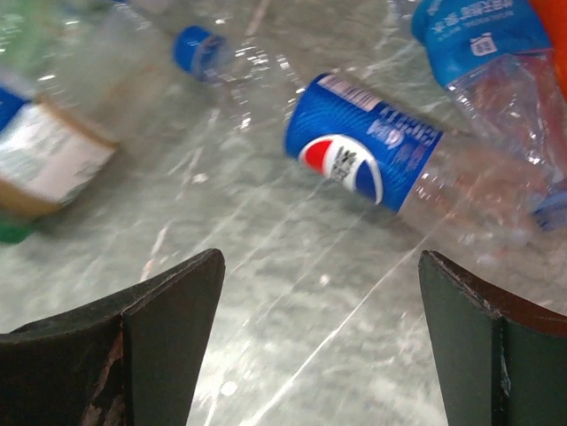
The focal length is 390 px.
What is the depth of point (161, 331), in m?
0.098
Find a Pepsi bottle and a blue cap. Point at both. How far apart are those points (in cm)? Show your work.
Pepsi bottle: pixel (463, 191), depth ≈ 20.8 cm
Blue cap: pixel (200, 46), depth ≈ 23.2 cm
Difference across the image ≈ 17.6 cm
Depth difference = 23.2 − 20.8 = 2.4 cm
Total distance = √(difference across the image² + depth difference²) = √(17.6² + 2.4²) = 17.8 cm
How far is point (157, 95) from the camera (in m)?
0.278
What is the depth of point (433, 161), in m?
0.200
